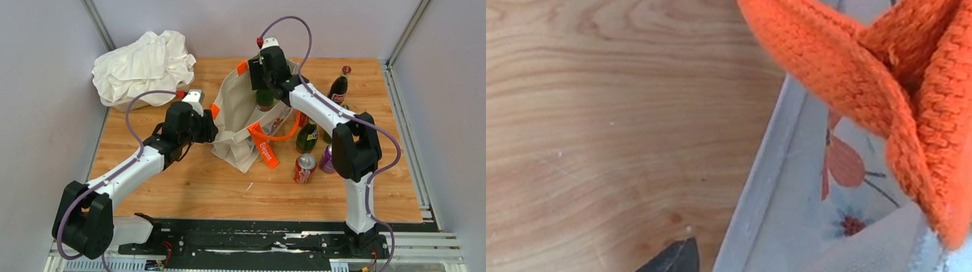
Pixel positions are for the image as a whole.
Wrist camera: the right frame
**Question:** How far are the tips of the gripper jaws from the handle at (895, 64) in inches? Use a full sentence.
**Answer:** The gap from the gripper tips to the handle at (895, 64) is around 2.9 inches.

